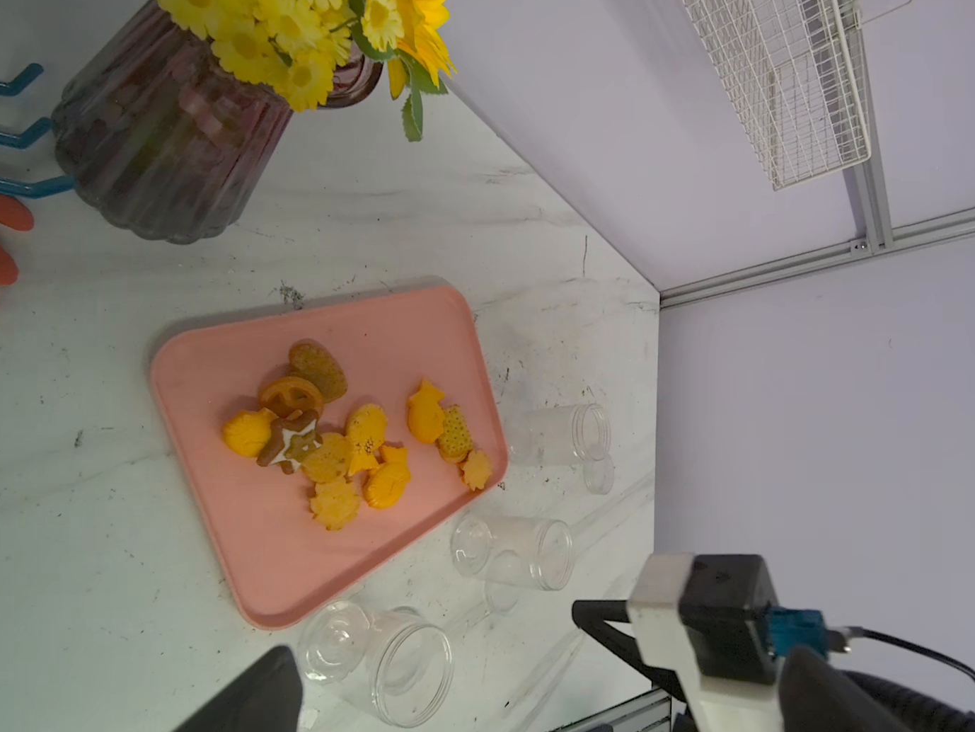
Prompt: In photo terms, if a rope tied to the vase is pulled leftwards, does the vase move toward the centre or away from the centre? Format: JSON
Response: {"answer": "away from the centre"}

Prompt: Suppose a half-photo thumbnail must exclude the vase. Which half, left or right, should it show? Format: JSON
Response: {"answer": "right"}

